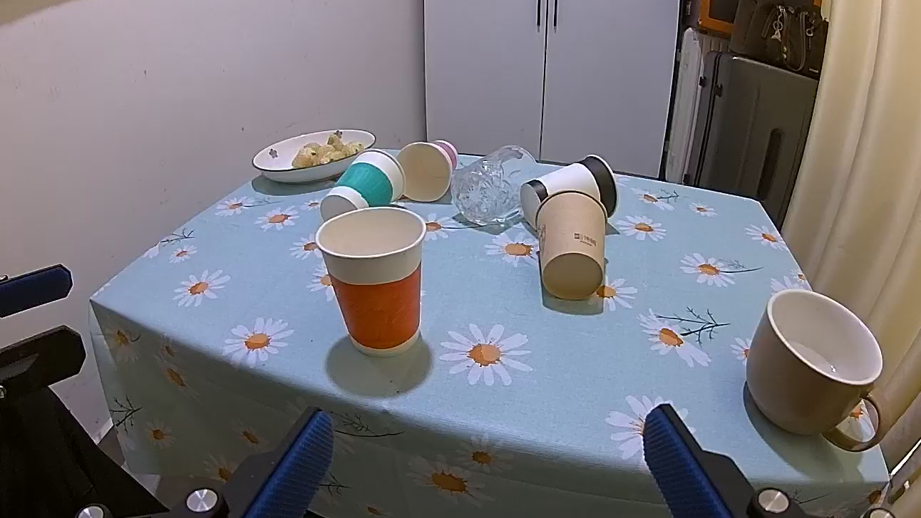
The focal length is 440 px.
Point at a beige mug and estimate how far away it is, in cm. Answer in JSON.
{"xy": [809, 346], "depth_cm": 28.3}
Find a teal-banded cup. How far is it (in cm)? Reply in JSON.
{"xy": [373, 179], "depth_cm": 46.4}
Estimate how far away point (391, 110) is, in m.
1.562
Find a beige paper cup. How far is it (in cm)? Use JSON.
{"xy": [571, 217], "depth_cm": 37.5}
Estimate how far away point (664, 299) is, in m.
0.377
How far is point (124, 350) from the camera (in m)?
0.368
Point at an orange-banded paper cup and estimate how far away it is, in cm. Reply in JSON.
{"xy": [366, 285], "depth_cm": 27.2}
